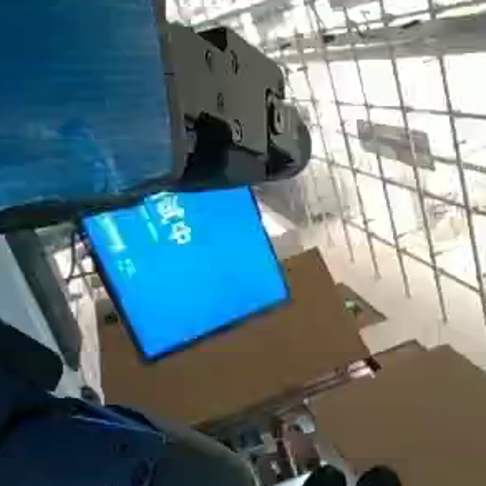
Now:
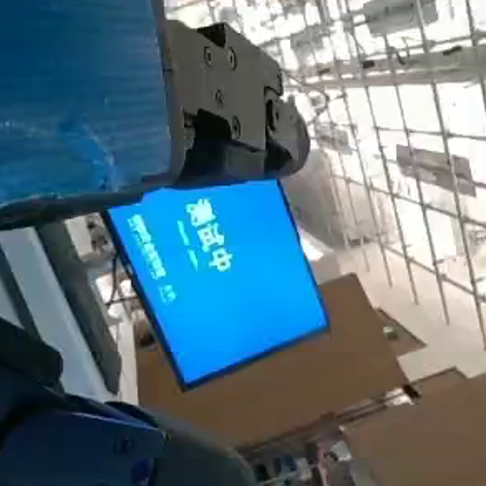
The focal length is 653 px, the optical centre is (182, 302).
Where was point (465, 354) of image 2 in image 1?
[424, 326]
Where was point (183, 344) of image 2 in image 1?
[144, 318]
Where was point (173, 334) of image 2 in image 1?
[134, 309]
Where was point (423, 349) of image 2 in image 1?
[384, 322]
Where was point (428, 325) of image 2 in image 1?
[389, 299]
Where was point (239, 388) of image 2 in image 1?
[204, 364]
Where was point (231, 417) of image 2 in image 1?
[196, 393]
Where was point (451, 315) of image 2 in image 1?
[412, 289]
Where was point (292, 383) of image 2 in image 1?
[257, 358]
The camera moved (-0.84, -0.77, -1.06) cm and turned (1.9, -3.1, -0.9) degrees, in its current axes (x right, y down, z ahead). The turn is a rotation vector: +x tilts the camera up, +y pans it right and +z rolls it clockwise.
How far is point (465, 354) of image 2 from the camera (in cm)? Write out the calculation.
Match in image 1: (424, 326)
Lens distortion: small
With the camera's turn undone = (424, 326) rotated by (-1.9, 3.1, 0.9) degrees = (465, 353)
Shift in y = 353 - 354 = -1 px, too small to triangulate
Depth: about 425.1 cm
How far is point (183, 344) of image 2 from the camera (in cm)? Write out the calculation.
Match in image 1: (144, 318)
Lens distortion: small
With the camera's turn undone = (144, 318) rotated by (-1.9, 3.1, 0.9) degrees = (179, 339)
Shift in y = 339 - 344 = -5 px, too small to triangulate
Depth: about 131.9 cm
